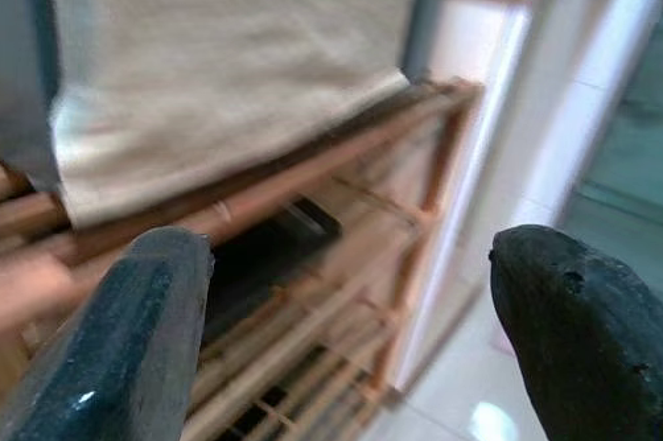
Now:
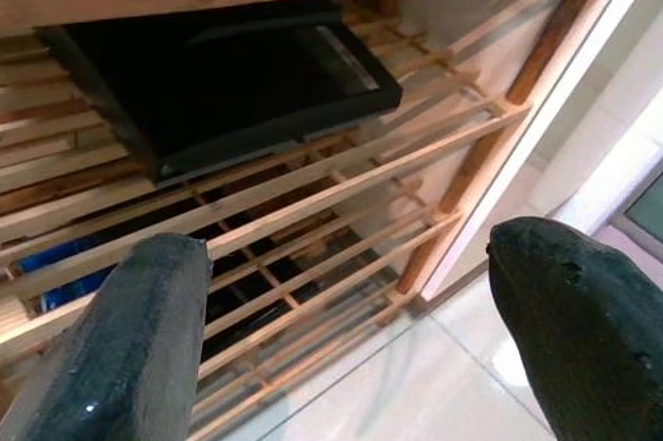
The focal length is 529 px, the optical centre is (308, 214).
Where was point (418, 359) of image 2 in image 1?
out of view
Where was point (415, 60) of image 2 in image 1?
[342, 192]
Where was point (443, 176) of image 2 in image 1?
[385, 279]
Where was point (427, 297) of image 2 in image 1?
[399, 387]
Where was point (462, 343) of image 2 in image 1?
[439, 422]
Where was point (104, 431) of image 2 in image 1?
on the gripper
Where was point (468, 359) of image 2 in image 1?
[447, 436]
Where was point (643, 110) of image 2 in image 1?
[527, 181]
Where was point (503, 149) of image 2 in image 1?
[429, 247]
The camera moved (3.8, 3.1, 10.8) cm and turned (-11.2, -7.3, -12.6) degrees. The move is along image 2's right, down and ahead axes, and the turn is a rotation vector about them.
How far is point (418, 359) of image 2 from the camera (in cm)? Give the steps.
Match in image 1: out of view, so can't triangulate
Estimated depth ≈ 91.0 cm
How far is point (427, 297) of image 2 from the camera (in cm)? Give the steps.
Match in image 1: (399, 387)
Lens distortion: small
With the camera's turn undone = (399, 387) rotated by (11.2, 7.3, 12.6) degrees = (435, 304)
Shift in x = 435 − 427 = 8 px, too small to triangulate
Estimated depth ≈ 87.9 cm
